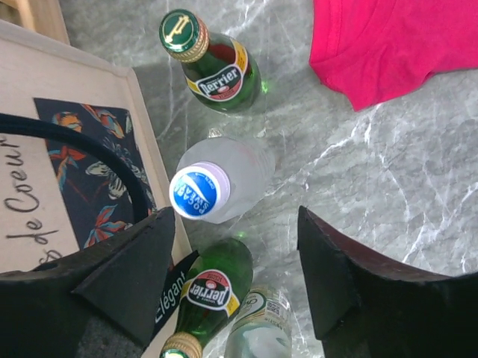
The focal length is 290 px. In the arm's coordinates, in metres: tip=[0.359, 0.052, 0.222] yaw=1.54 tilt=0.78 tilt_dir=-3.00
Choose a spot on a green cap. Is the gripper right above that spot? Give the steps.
Green cap: at (183, 33)
Going straight down, the gripper lands at: (252, 193)
Error right in the picture ≈ -0.035 m
Error up in the picture ≈ 0.100 m
Picture right, in the arm's axes = (cos(yaw), sin(yaw)) = (cos(1.54), sin(1.54)) = (0.031, 1.000)
Picture up, in the arm's axes = (-sin(yaw), cos(yaw)) = (-1.000, 0.031)
Move = error right × picture right + error up × picture up = -0.035 × (0.031, 1.000) + 0.100 × (-1.000, 0.031) = (-0.101, -0.032) m
Goal = tip + move = (0.359, 0.052) + (-0.101, -0.032) = (0.258, 0.020) m
Distance to move = √((-0.101)² + (-0.032)²) = 0.106 m
Lined up (within 0.02 m)? 0.106 ≥ 0.02, so no
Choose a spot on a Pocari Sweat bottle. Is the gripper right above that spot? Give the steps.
Pocari Sweat bottle: at (221, 179)
Going straight down, the gripper lands at: (252, 193)
Error right in the picture ≈ -0.011 m
Error up in the picture ≈ 0.017 m
Picture right, in the arm's axes = (cos(yaw), sin(yaw)) = (cos(1.54), sin(1.54)) = (0.031, 1.000)
Picture up, in the arm's axes = (-sin(yaw), cos(yaw)) = (-1.000, 0.031)
Move = error right × picture right + error up × picture up = -0.011 × (0.031, 1.000) + 0.017 × (-1.000, 0.031) = (-0.017, -0.010) m
Goal = tip + move = (0.359, 0.052) + (-0.017, -0.010) = (0.342, 0.042) m
Distance to move = √((-0.017)² + (-0.010)²) = 0.01972 m
Lined up (within 0.02 m)? 0.01972 < 0.02, so yes
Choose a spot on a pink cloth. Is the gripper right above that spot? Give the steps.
Pink cloth: at (377, 48)
Going straight down, the gripper lands at: (252, 193)
Error right in the picture ≈ 0.113 m
Error up in the picture ≈ 0.138 m
Picture right, in the arm's axes = (cos(yaw), sin(yaw)) = (cos(1.54), sin(1.54)) = (0.031, 1.000)
Picture up, in the arm's axes = (-sin(yaw), cos(yaw)) = (-1.000, 0.031)
Move = error right × picture right + error up × picture up = 0.113 × (0.031, 1.000) + 0.138 × (-1.000, 0.031) = (-0.134, 0.117) m
Goal = tip + move = (0.359, 0.052) + (-0.134, 0.117) = (0.225, 0.169) m
Distance to move = √((-0.134)² + 0.117²) = 0.178 m
Lined up (within 0.02 m)? 0.178 ≥ 0.02, so no
